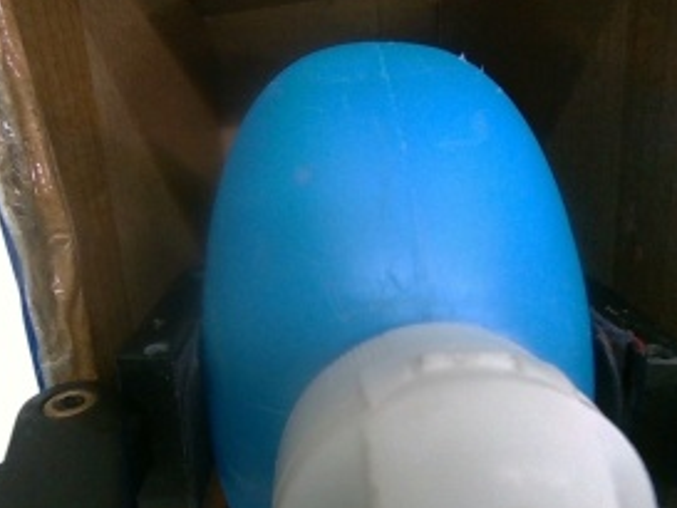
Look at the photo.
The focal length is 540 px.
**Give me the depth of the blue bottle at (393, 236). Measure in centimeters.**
7.1 cm.

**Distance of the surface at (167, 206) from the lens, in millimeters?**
102 mm.

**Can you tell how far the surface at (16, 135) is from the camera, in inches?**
2.5 in.

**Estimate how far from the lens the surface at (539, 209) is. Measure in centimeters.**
7.8 cm.

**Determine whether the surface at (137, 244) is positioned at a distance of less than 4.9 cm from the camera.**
No.

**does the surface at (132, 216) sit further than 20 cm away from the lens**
No.

